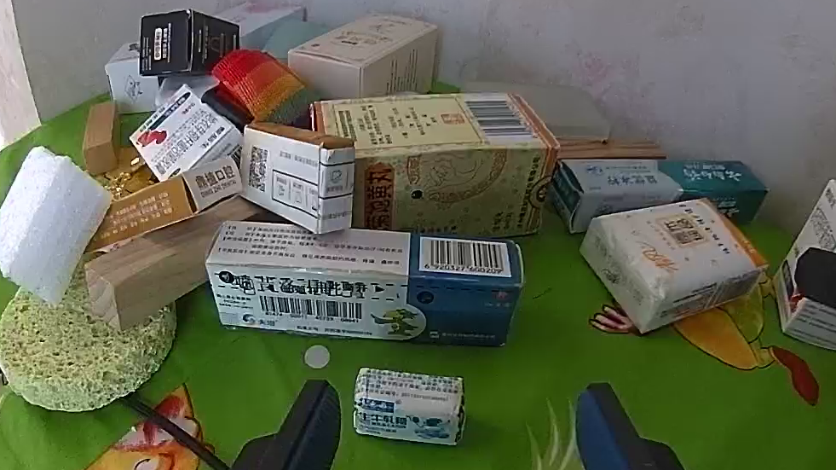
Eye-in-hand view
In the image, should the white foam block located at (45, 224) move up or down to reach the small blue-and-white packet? down
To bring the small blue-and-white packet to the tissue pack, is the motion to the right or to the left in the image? right
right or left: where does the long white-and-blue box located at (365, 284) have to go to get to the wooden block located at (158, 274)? left
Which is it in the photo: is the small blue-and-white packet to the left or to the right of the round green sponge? right
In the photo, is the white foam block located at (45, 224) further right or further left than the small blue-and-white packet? left
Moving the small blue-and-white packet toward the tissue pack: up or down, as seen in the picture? up
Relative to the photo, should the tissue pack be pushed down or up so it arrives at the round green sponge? down
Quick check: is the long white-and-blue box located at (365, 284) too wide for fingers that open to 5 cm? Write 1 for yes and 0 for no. 0
